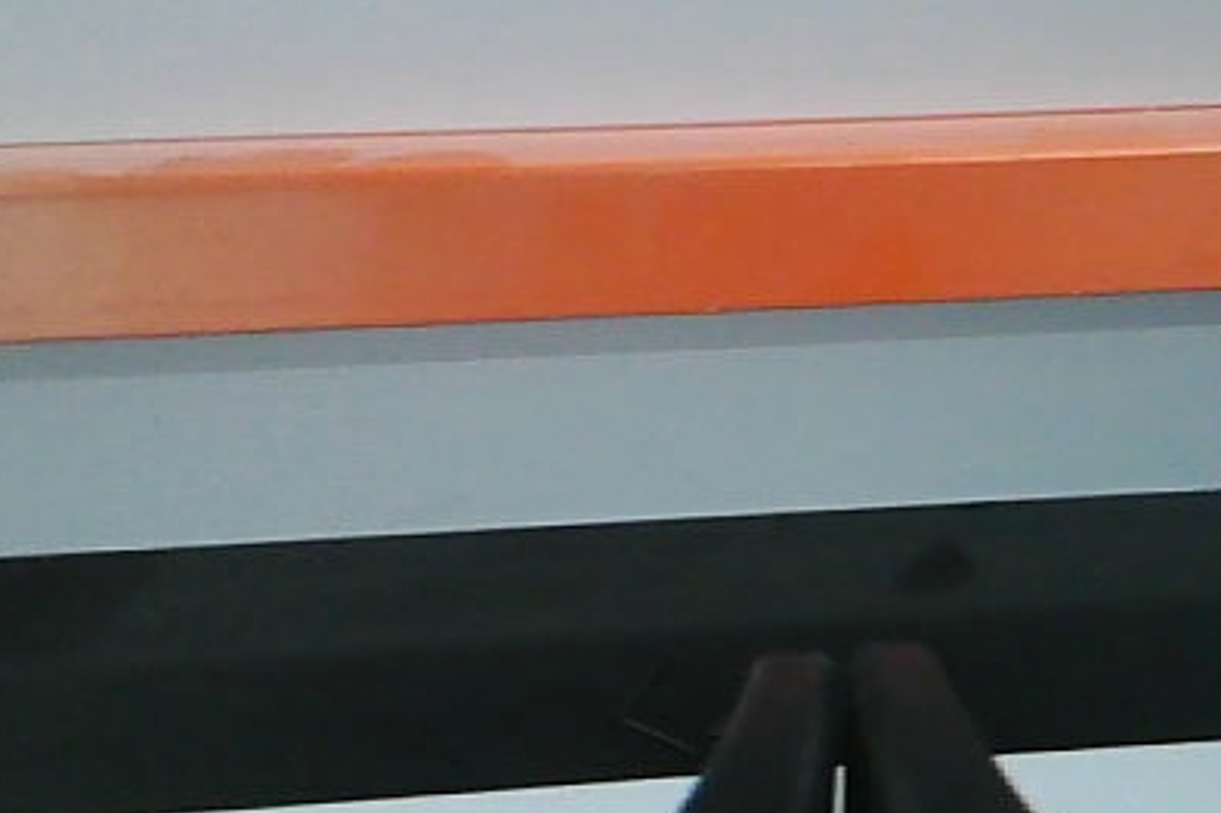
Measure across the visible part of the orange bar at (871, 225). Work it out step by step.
Physical size: about 2.7 cm
Edge pixels: (867, 120), (875, 302)
Apparent size = sqrt((875 - 867)^2 + (302 - 120)^2) = 182 px
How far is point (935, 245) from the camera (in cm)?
20.9
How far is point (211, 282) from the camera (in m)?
0.201
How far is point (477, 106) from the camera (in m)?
0.218
